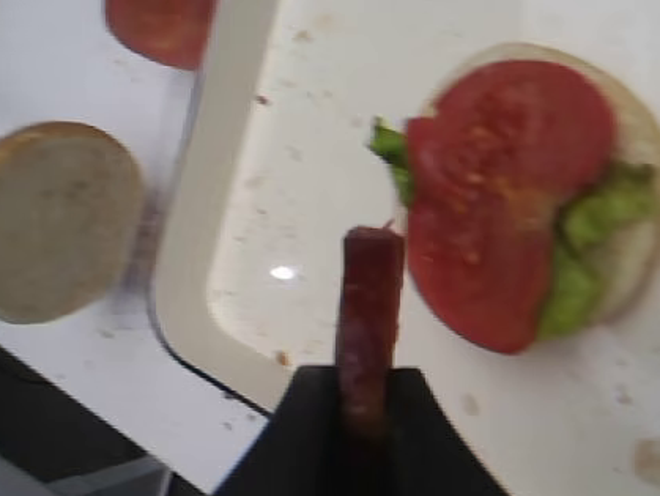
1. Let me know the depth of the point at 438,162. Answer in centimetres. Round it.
roughly 23 cm
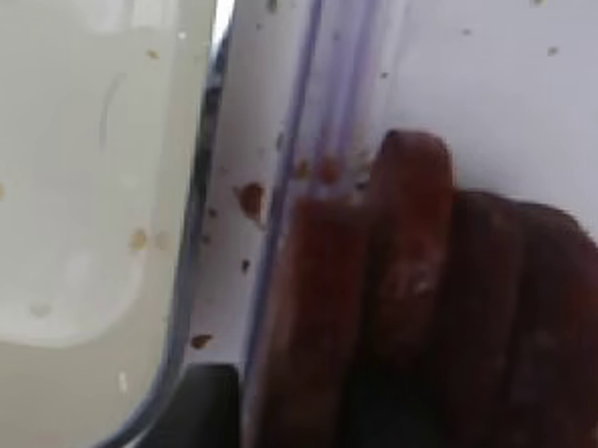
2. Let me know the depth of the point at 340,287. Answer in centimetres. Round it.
roughly 11 cm
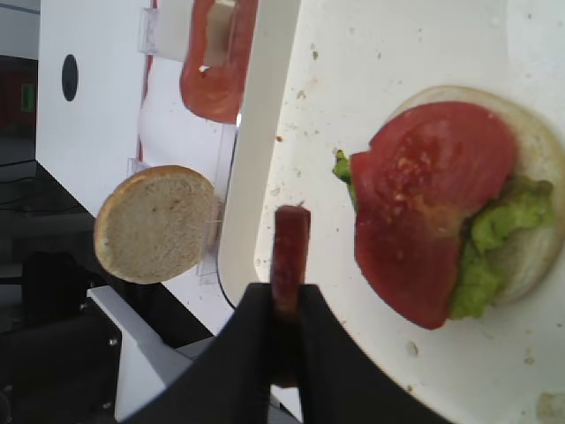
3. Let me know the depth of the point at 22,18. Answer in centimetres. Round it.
roughly 111 cm
